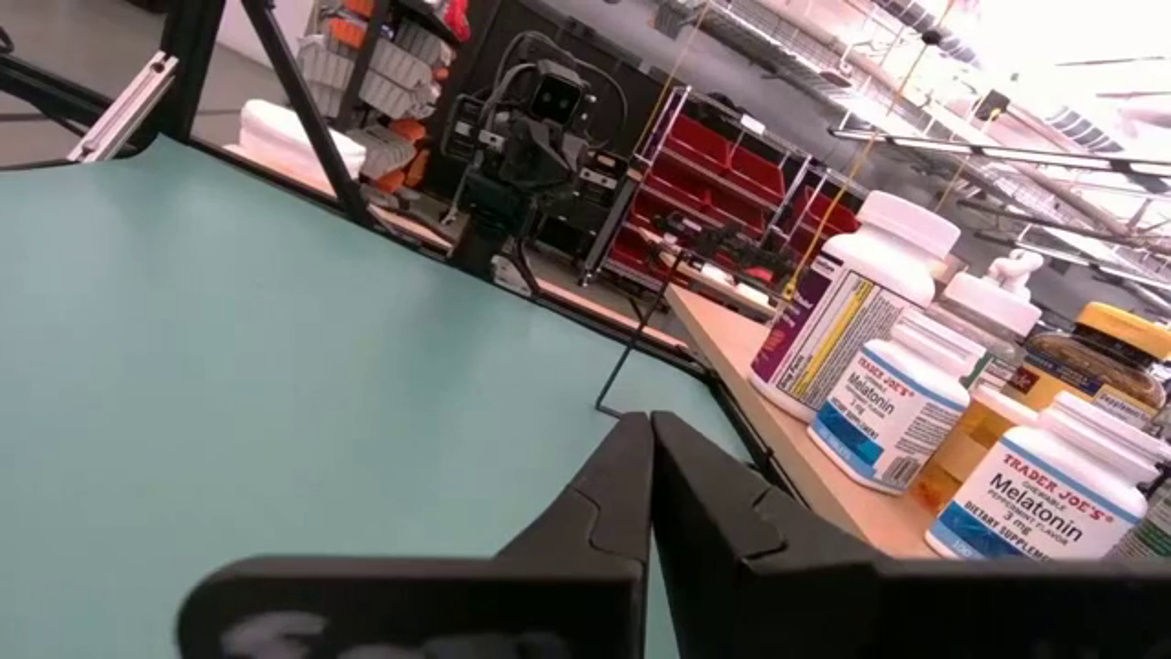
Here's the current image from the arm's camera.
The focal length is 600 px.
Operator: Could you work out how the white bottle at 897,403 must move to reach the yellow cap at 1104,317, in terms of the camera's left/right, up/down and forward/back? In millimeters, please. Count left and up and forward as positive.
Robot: (-154, +42, +66)
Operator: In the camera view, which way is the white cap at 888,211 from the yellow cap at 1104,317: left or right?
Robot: left
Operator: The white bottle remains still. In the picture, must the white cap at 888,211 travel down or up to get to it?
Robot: down
